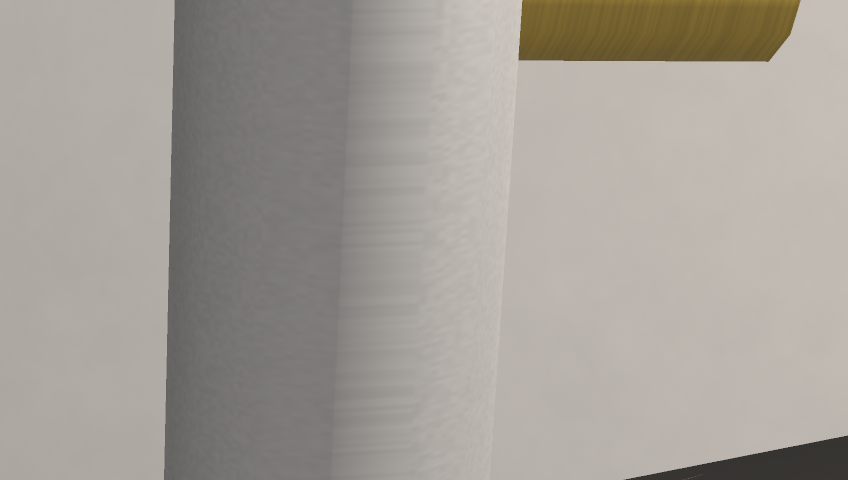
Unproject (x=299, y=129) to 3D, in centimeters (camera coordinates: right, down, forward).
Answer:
(-2.1, -1.9, 44.2)

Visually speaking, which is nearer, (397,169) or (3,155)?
(397,169)

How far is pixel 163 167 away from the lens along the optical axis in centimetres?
262.7

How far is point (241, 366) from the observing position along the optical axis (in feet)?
1.509

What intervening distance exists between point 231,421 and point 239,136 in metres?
0.053

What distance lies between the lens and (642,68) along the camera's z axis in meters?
2.516

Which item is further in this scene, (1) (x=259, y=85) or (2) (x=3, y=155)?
(2) (x=3, y=155)

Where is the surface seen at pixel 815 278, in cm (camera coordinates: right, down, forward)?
(37.5, 3.7, 250.8)

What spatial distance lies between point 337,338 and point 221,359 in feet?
0.076

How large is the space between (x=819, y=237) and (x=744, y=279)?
83 millimetres

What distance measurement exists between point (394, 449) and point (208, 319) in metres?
0.040

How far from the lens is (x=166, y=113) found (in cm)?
261.9

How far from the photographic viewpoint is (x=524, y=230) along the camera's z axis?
2.560 meters

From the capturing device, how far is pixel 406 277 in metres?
0.453

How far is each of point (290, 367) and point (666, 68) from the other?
2079mm

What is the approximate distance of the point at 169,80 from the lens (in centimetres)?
261.4

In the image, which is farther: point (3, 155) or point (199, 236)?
point (3, 155)

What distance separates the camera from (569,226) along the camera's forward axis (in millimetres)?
2550

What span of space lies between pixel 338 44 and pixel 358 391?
0.206ft

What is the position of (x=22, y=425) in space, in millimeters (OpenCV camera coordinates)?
(-413, 191, 2693)

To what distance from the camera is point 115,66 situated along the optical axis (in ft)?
8.609
